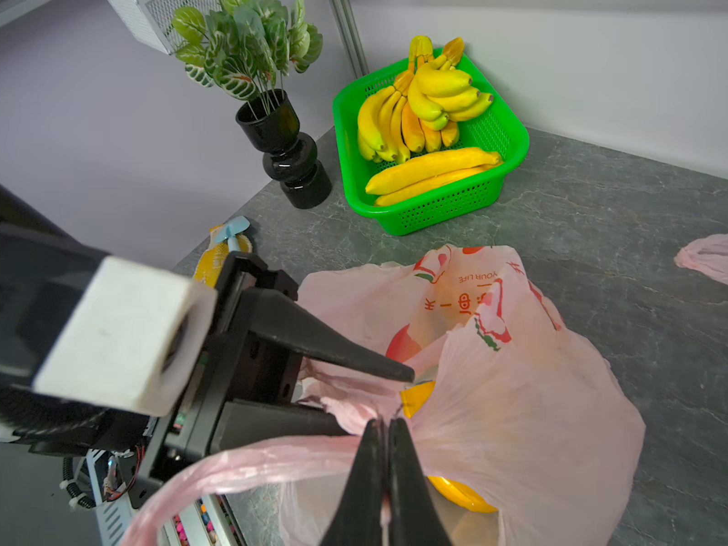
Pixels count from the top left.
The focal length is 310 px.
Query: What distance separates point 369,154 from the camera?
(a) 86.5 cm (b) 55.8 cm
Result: (b) 55.8 cm
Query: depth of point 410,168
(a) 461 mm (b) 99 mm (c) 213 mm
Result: (a) 461 mm
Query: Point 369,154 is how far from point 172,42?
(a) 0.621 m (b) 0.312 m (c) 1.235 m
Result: (b) 0.312 m
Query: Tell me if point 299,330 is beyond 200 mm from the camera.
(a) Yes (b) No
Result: (b) No
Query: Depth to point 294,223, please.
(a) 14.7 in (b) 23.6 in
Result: (b) 23.6 in
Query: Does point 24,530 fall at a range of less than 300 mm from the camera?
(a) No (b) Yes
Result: (a) No
